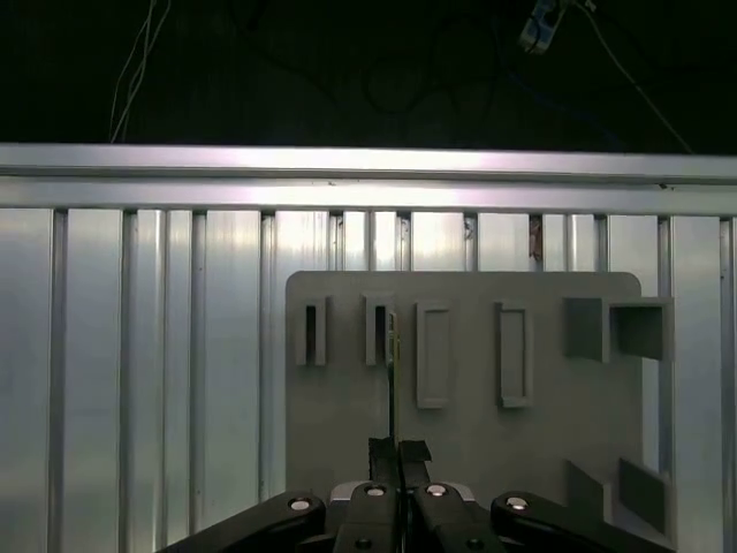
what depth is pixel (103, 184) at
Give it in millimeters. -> ~264 millimeters.
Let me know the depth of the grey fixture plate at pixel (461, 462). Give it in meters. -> ~0.259 meters.
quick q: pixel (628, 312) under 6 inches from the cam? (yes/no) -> No.
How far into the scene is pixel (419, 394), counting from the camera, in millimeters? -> ~249 millimeters.
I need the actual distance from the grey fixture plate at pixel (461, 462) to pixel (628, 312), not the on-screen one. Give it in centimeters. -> ~12.6 centimeters.
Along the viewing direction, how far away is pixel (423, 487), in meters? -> ~0.117 meters.
